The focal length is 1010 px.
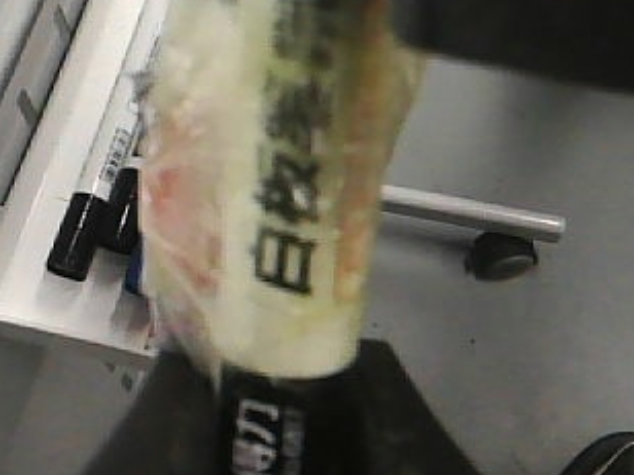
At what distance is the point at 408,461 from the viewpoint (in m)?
0.09

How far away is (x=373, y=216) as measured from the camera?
0.10 meters

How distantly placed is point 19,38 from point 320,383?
0.592 feet

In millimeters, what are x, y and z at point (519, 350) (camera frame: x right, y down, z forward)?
(208, 115, 1076)

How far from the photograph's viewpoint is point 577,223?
1128 mm

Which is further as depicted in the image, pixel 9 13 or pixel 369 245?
pixel 9 13

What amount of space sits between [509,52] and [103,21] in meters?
0.38

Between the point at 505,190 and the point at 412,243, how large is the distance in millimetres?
123

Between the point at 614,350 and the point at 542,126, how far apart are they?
0.26 meters

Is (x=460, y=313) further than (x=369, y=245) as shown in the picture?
Yes

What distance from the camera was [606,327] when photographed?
3.565 feet

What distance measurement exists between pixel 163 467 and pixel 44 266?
316 mm

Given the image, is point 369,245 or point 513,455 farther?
point 513,455

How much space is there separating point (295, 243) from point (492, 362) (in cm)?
100.0

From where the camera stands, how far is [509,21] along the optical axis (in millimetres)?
73

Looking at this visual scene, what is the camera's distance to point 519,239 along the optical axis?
109.8cm

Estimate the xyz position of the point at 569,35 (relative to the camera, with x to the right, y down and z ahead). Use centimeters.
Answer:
(1.8, -1.5, 7.3)

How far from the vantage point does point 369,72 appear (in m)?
0.09

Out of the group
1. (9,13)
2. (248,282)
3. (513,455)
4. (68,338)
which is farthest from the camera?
(513,455)

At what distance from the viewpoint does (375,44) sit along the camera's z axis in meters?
0.09

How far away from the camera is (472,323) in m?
1.09

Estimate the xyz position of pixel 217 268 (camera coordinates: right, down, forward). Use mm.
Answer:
(-10, 3, 102)

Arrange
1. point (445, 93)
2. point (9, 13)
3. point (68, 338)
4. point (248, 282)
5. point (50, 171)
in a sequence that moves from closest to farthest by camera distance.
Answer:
1. point (248, 282)
2. point (9, 13)
3. point (68, 338)
4. point (50, 171)
5. point (445, 93)
